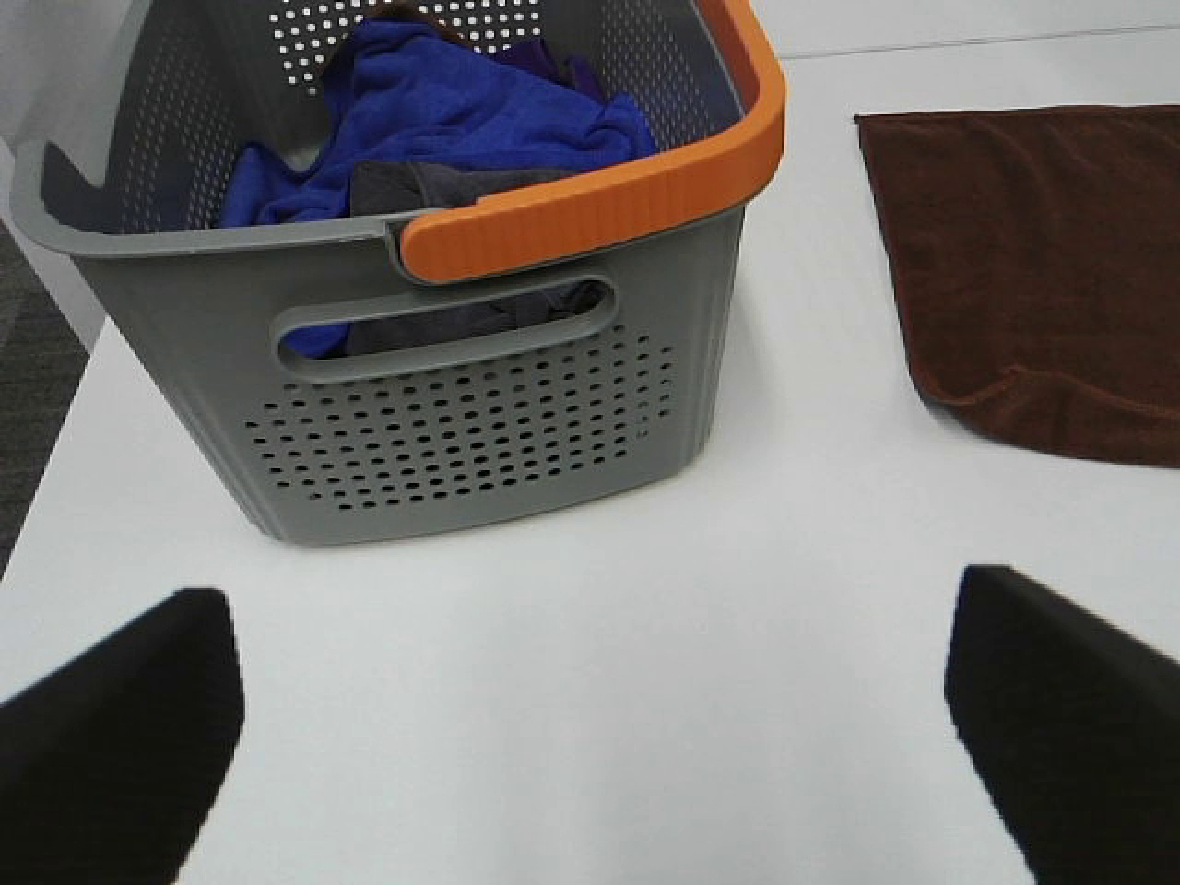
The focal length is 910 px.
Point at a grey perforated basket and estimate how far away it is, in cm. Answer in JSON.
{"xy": [583, 406], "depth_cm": 37.4}
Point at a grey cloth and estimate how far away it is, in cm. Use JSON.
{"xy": [382, 188], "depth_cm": 49.6}
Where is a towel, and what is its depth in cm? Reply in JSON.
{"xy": [1029, 222], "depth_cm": 55.8}
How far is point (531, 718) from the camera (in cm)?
36.8
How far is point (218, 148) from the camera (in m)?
0.53
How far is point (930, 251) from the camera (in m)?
0.54
